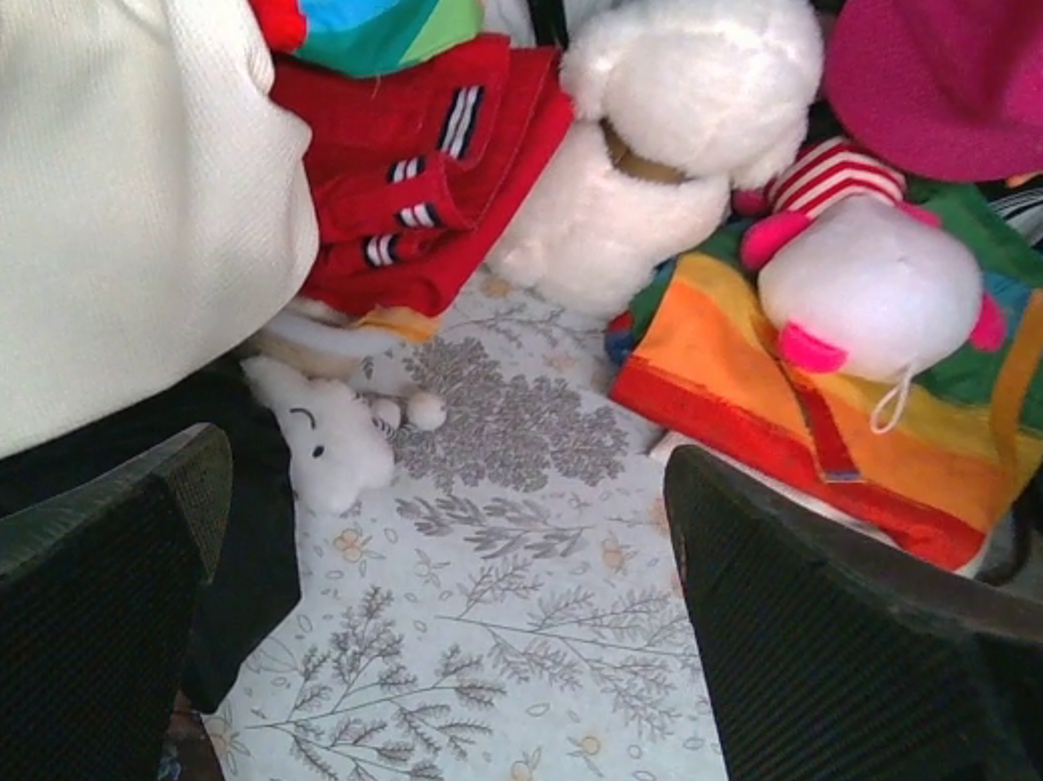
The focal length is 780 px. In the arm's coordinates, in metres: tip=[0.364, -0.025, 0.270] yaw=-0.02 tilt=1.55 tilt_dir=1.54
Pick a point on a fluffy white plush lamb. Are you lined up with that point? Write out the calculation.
Fluffy white plush lamb: pixel (695, 97)
Spot straight below the gripper: (306, 741)
Gap right in the image: about 0.141 m
Gap up in the image: about 0.274 m
Image right, in the arm's axes = (cos(yaw), sin(yaw)) = (cos(-0.02), sin(-0.02)) = (1.000, -0.020)
Image up, in the arm's axes = (-sin(yaw), cos(yaw)) = (0.020, 1.000)
Move = gap right * image right + gap up * image up = 0.141 * (1.000, -0.020) + 0.274 * (0.020, 1.000) = (0.146, 0.271) m
New position = tip + move = (0.364, -0.025) + (0.146, 0.271) = (0.510, 0.246) m
Length of the move = sqrt(0.146^2 + 0.271^2) = 0.308 m
Lined up (within 0.02 m)? 0.308 >= 0.02, so no
